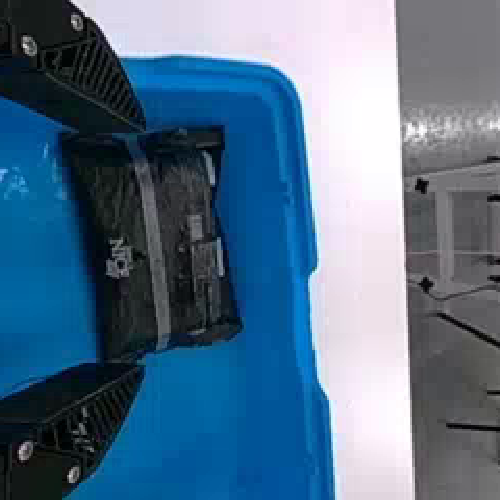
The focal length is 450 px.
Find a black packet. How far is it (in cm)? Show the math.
Pixel: (142, 176)
Endpoints: (88, 248), (219, 235)
Size in the image = √((219 − 88)² + (248 − 235)²) = 132 px
True size ≈ 7.3 cm
Depth = focal length × true size / size in the image = 450 × 7.3 / 132 = 24.9 cm
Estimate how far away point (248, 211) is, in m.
0.283
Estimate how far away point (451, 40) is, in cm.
179.8
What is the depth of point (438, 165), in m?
1.834
